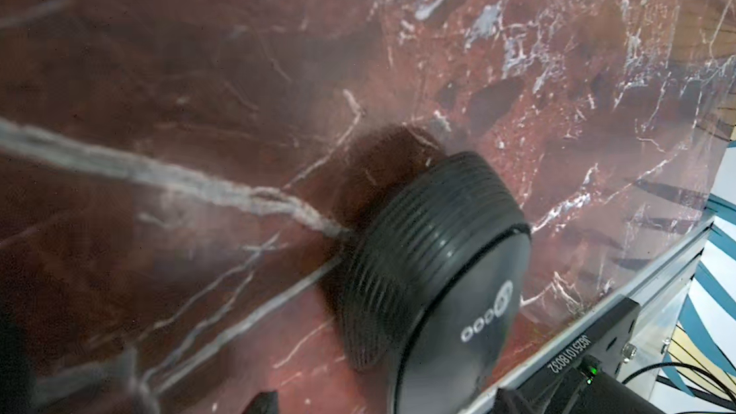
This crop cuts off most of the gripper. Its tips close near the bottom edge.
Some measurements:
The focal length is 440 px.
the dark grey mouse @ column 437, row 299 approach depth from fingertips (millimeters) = 13
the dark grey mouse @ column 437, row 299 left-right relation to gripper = right
